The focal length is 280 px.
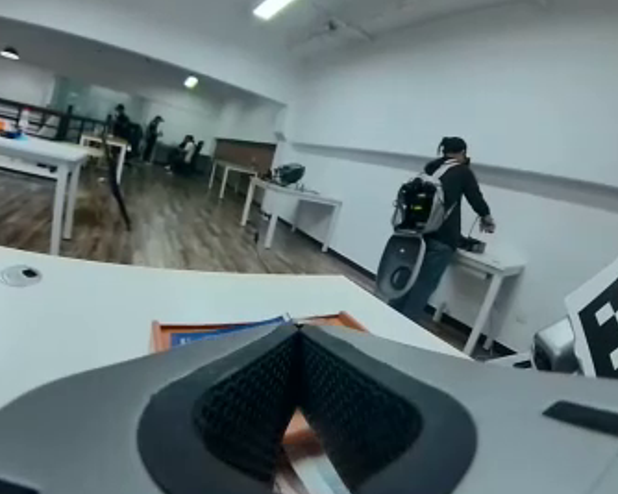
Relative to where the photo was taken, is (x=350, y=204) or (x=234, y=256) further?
(x=350, y=204)

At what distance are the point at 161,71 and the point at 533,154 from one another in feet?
19.659

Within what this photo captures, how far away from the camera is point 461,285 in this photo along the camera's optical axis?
2402 mm

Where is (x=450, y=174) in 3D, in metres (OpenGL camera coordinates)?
(0.953, 0.453, -1.723)

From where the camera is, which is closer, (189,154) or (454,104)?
(454,104)

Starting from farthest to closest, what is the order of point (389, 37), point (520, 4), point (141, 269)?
1. point (389, 37)
2. point (520, 4)
3. point (141, 269)

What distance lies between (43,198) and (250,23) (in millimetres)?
3985

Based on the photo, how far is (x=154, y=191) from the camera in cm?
422.8

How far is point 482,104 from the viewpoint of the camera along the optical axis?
6.923 feet

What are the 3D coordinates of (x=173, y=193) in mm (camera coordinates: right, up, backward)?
(-2372, 876, -4491)

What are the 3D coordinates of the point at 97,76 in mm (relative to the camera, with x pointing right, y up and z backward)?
(-4012, 3024, -3784)

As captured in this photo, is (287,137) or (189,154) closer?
(287,137)

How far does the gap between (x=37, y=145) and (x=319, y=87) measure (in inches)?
151.90

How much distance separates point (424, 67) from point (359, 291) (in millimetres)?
2966

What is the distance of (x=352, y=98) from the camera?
3.421 meters

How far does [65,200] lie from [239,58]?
3319 mm

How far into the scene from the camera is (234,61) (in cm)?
373.4

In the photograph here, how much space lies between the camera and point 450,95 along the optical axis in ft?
7.694

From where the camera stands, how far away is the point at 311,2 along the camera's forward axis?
8.902ft

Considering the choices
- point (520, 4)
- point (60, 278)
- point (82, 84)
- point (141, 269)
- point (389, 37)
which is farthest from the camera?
point (82, 84)

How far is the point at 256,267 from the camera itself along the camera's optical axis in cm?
268.0

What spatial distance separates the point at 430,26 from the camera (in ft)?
7.884

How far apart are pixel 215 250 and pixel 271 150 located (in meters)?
2.925
